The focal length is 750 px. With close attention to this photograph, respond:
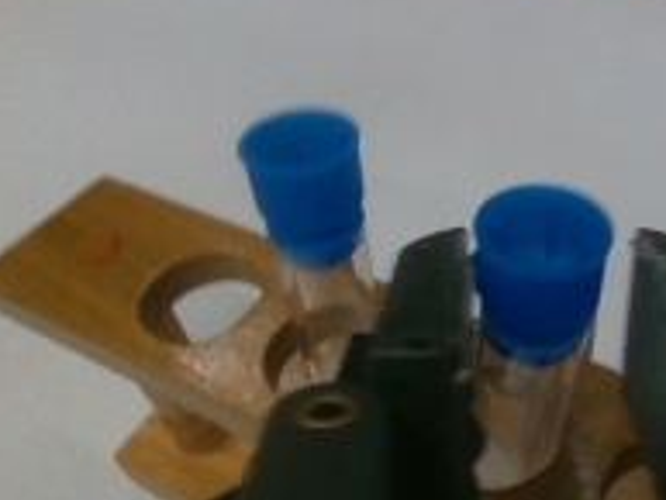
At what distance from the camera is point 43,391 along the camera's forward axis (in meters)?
0.250

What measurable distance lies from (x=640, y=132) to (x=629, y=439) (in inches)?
8.59

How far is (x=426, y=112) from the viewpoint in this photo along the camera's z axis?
0.313m

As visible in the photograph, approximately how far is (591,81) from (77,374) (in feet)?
0.742

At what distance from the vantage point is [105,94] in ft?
1.197

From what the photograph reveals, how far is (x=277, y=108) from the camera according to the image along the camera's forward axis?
335mm

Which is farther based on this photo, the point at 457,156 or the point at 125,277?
the point at 457,156

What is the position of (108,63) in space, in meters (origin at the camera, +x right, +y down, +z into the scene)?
(-0.104, -0.089, 0.384)

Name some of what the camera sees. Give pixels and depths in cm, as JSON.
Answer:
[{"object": "upright blue-capped tube", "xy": [540, 246], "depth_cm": 7.3}]

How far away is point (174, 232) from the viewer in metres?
0.158

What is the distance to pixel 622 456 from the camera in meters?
0.092

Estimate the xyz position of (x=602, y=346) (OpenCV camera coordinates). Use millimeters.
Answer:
(81, 29, 216)

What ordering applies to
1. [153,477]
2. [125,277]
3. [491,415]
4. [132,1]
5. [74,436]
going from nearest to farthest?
[491,415]
[125,277]
[153,477]
[74,436]
[132,1]

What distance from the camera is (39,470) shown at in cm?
22.9

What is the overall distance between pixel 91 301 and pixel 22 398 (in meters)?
0.118

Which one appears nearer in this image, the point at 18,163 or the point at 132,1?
the point at 18,163

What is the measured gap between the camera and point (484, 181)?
0.277 meters

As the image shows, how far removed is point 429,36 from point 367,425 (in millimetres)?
314
